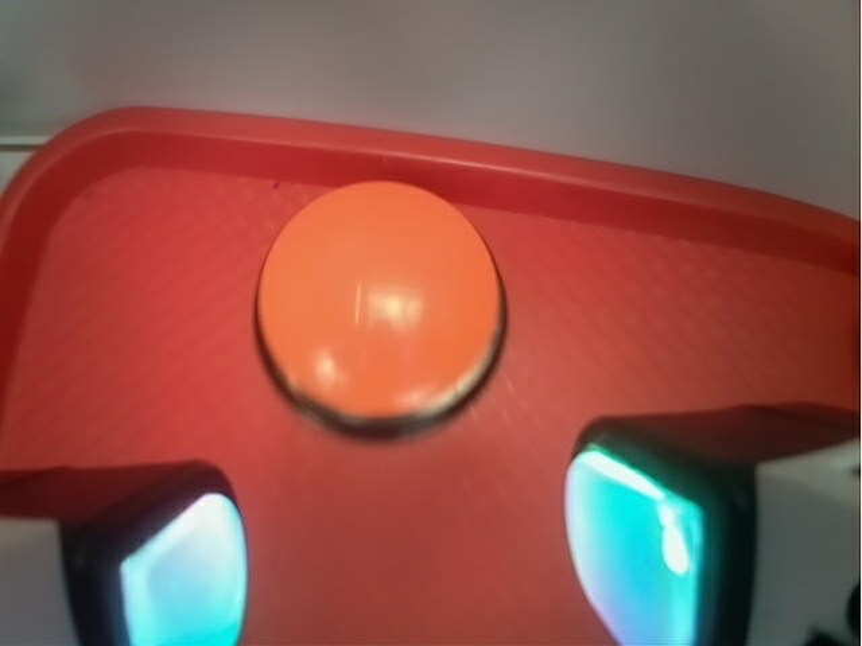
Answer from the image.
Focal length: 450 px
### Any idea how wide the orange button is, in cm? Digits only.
7.2

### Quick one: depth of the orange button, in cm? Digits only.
12.7

